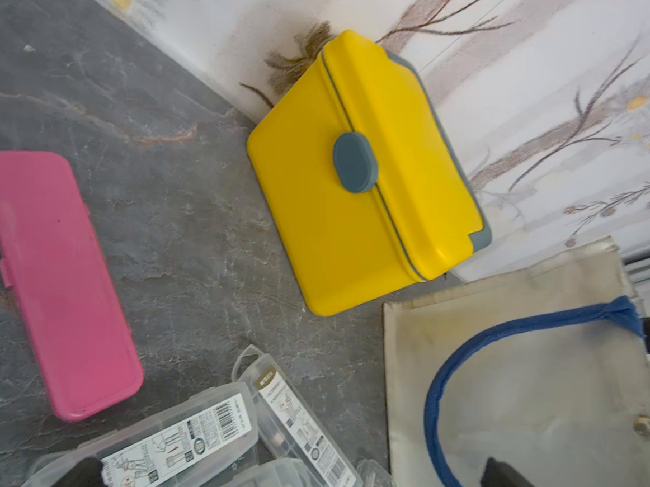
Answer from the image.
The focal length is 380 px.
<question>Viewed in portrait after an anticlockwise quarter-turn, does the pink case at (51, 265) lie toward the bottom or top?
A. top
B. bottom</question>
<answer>B. bottom</answer>
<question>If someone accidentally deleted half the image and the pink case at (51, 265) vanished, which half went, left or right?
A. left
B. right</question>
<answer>A. left</answer>
